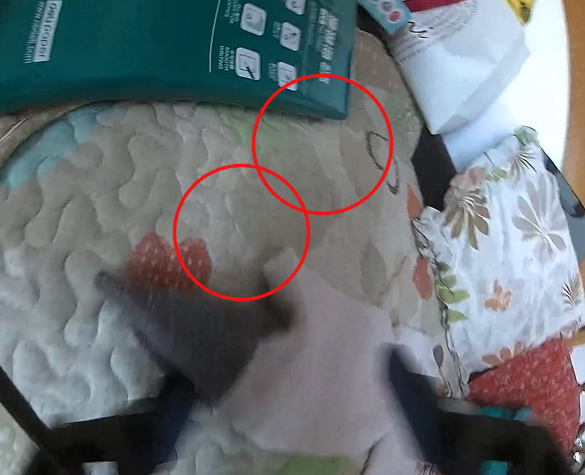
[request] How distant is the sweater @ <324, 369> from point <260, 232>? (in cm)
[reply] I'd say 10.5 cm.
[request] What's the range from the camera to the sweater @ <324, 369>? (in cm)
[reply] Maybe 18.8 cm.
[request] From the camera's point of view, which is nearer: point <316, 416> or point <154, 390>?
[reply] point <154, 390>
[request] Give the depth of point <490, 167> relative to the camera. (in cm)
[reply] Around 47.7 cm.
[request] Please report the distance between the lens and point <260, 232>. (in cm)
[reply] Roughly 17.5 cm from the viewpoint.
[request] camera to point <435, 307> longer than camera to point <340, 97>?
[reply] Yes
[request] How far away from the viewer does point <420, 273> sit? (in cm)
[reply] Depth: 43.5 cm.
